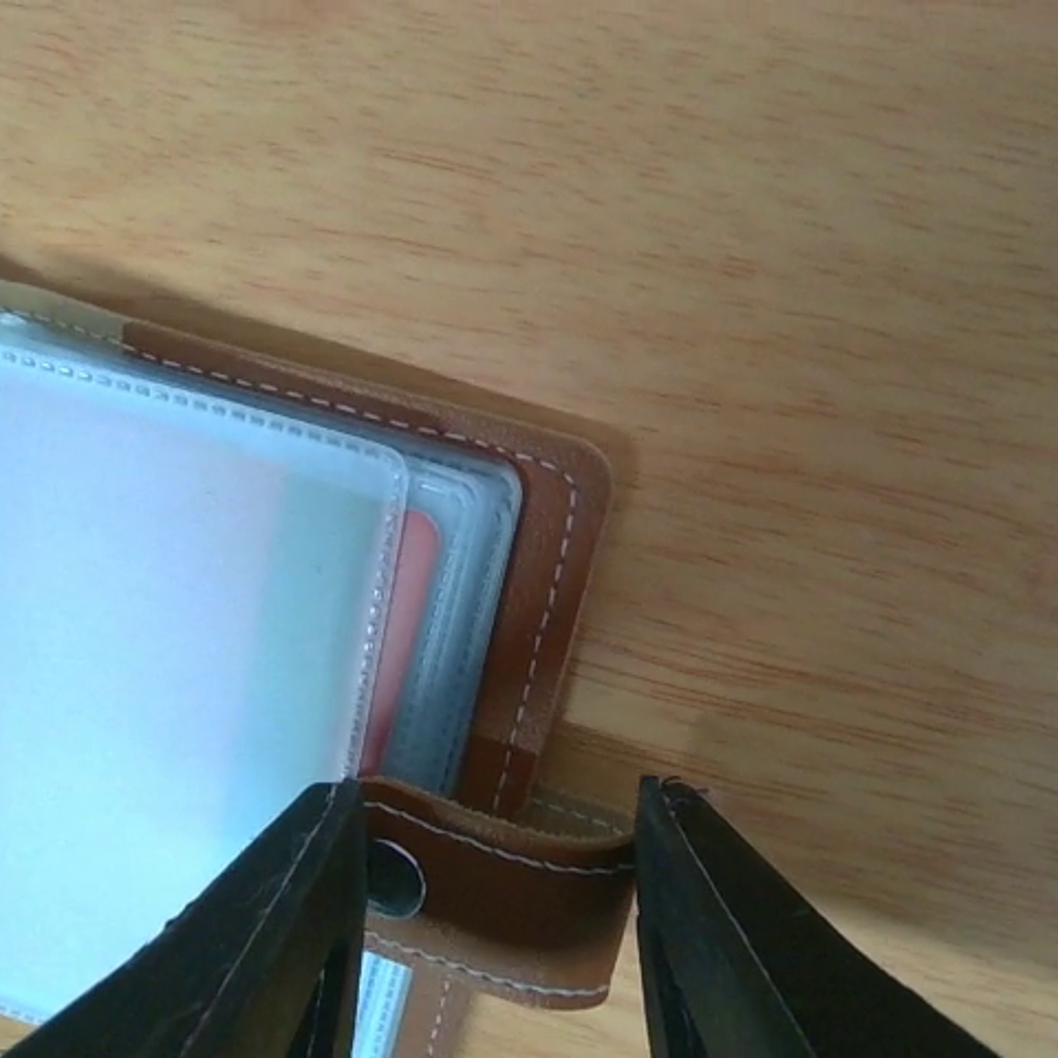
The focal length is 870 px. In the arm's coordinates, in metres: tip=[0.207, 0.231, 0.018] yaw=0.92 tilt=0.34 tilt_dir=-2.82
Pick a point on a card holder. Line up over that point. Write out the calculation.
Card holder: at (541, 946)
Where the gripper would land: (499, 829)
Offset right in the picture ≈ 0.006 m
Offset up in the picture ≈ -0.009 m
Picture right, in the arm's axes = (cos(yaw), sin(yaw)) = (cos(0.92), sin(0.92)) = (0.606, 0.796)
Picture up, in the arm's axes = (-sin(yaw), cos(yaw)) = (-0.796, 0.606)
Move = offset right * picture right + offset up * picture up = 0.006 * (0.606, 0.796) + (-0.009) * (-0.796, 0.606) = (0.011, -0.001) m
New position = tip + move = (0.207, 0.231) + (0.011, -0.001) = (0.218, 0.230) m
Length of the move = sqrt(0.011^2 + (-0.001)^2) = 0.011 m
Lined up before moving (within 0.02 m)? 0.011 < 0.02, so yes
